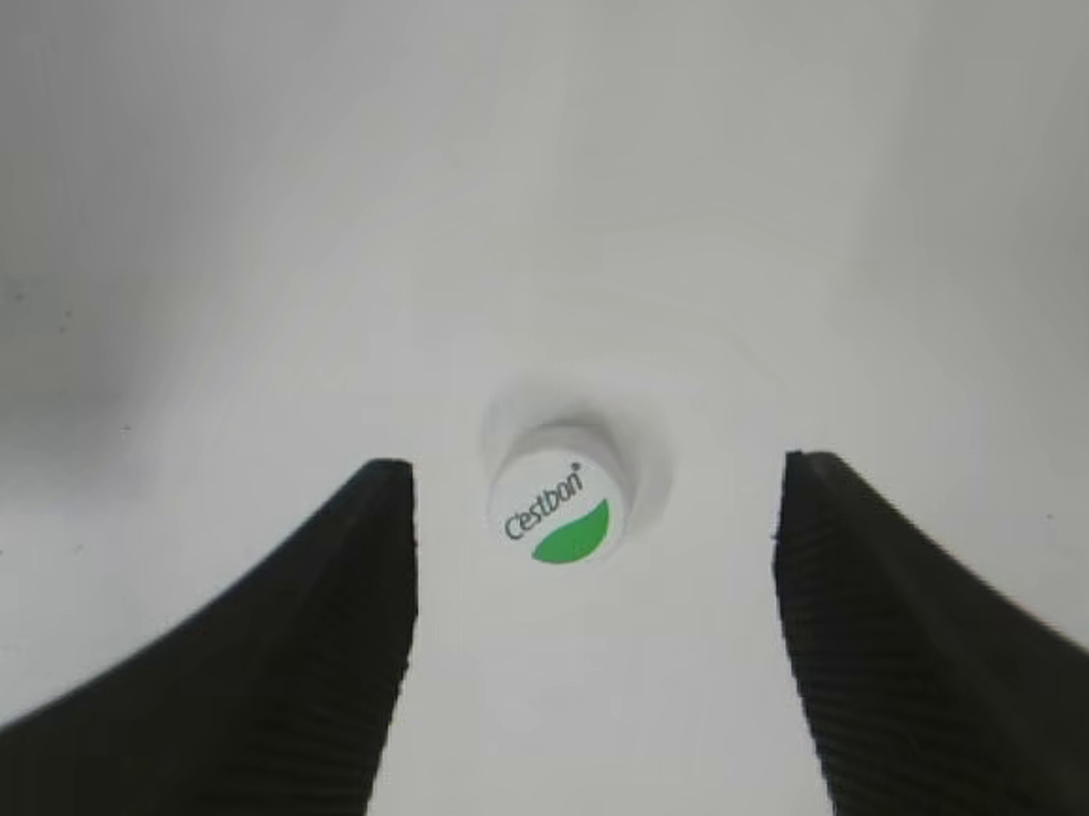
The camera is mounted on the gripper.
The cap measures 3.0 cm across.
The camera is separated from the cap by 20.0 cm.
